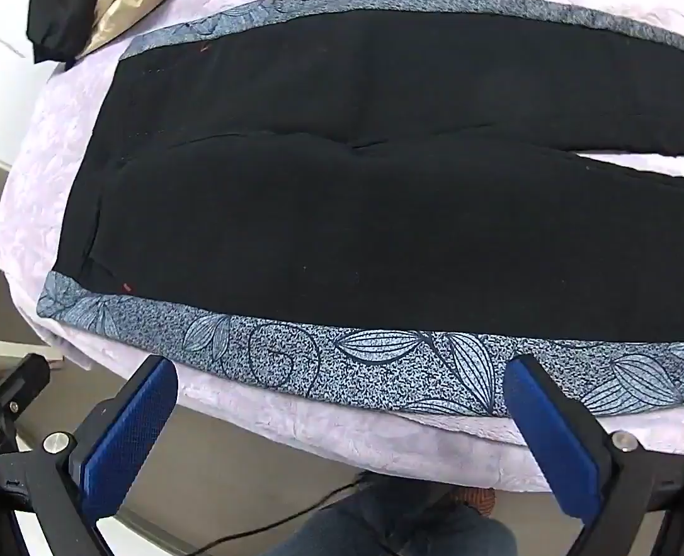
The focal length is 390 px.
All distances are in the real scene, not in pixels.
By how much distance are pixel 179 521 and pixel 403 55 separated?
1.121 m

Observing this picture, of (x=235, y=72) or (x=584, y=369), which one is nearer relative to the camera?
(x=584, y=369)

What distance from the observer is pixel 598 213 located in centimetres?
20.8

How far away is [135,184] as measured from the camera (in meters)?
0.299

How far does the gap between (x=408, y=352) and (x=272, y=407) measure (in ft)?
0.330

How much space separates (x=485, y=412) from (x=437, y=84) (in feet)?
0.766

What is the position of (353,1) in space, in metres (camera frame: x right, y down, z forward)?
(0.011, -0.257, 0.295)

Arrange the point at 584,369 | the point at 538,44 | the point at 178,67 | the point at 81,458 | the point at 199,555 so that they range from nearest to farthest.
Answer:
the point at 81,458 < the point at 584,369 < the point at 538,44 < the point at 178,67 < the point at 199,555

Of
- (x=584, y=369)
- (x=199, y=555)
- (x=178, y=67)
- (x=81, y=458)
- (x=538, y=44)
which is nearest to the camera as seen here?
(x=81, y=458)

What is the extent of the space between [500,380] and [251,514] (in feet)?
2.724

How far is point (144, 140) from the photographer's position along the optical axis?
12.63 inches

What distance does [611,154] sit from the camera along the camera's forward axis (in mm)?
226

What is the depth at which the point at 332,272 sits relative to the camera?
24.4 cm

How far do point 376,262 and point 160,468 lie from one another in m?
0.981

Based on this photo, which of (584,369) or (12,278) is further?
(12,278)

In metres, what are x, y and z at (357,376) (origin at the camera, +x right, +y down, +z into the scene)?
(0.009, 0.059, 0.227)

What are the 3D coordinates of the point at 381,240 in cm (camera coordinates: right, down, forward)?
(2.5, -2.3, 23.8)

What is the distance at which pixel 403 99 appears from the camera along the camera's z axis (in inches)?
10.54

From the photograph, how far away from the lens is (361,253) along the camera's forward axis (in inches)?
9.45

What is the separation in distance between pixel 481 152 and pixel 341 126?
0.105 metres

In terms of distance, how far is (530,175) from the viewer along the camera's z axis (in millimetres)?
221

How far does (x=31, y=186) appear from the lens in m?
0.367

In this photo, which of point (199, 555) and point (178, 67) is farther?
point (199, 555)
